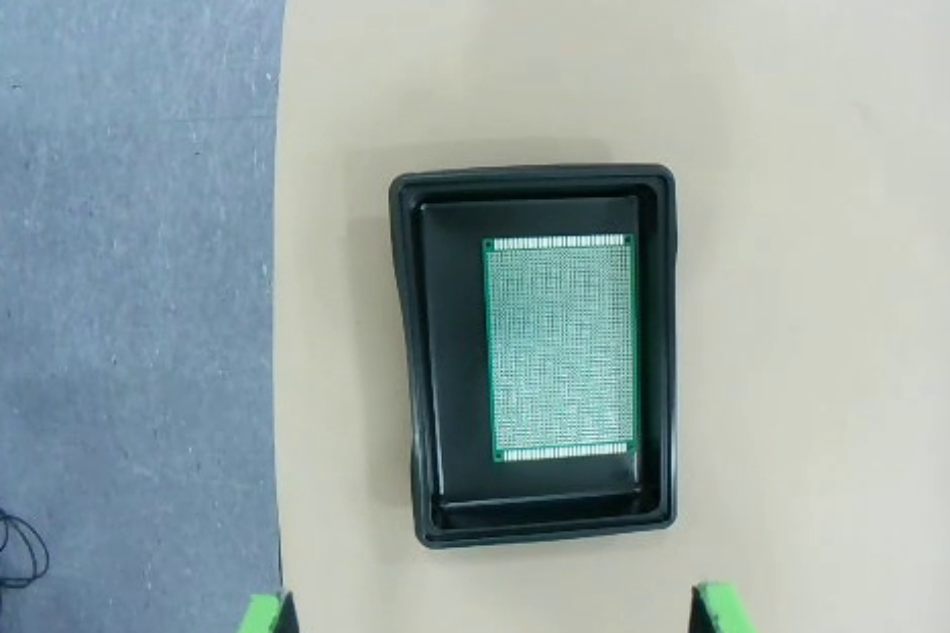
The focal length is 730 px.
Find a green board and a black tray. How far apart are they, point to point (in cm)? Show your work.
Green board: at (560, 294), depth ≈ 38.1 cm
Black tray: at (475, 497), depth ≈ 40.0 cm
Offset across the image ≈ 11.9 cm
Depth offset = 40.0 - 38.1 = 1.9 cm
Straight-line distance = √(offset across the image² + depth offset²) = √(11.9² + 1.9²) = 12.1 cm
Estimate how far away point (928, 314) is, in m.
0.404
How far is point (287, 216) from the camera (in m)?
0.366
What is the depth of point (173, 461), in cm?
127.7
